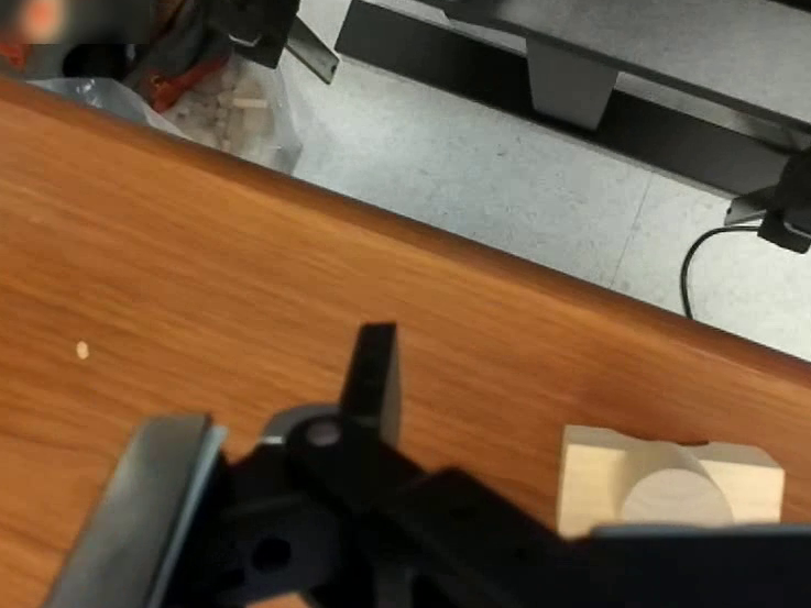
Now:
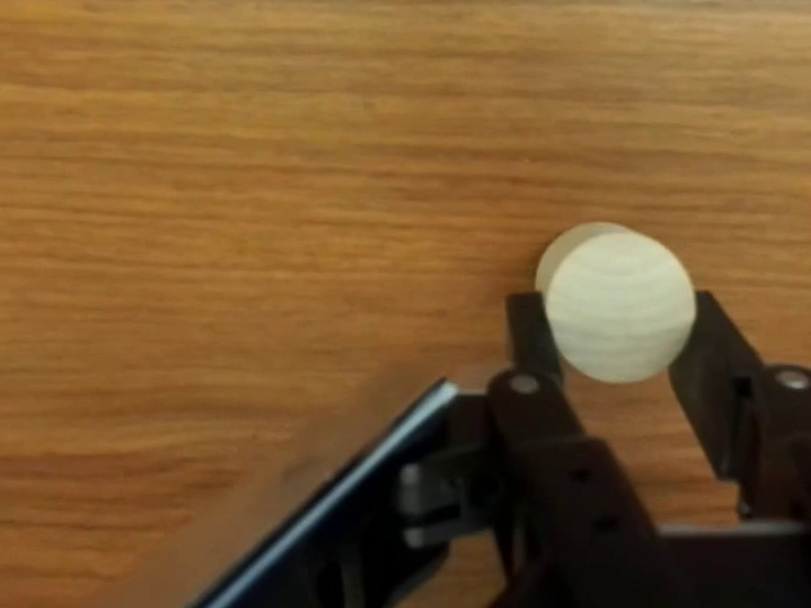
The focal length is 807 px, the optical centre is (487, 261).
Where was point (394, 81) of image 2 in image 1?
out of view
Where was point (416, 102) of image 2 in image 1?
out of view
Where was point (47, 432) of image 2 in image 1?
out of view
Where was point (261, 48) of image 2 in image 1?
out of view
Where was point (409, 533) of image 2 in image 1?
on the gripper
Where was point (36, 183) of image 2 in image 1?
out of view
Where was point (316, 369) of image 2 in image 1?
out of view
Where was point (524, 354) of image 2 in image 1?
moved
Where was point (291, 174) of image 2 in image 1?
out of view
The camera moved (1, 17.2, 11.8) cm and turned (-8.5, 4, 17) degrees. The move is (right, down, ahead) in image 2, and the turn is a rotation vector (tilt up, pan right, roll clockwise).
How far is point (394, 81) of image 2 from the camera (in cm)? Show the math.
Match in image 1: out of view, so can't triangulate
Estimated depth ≈ 19.0 cm
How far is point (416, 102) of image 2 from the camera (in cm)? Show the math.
Match in image 1: out of view, so can't triangulate
Estimated depth ≈ 19.0 cm
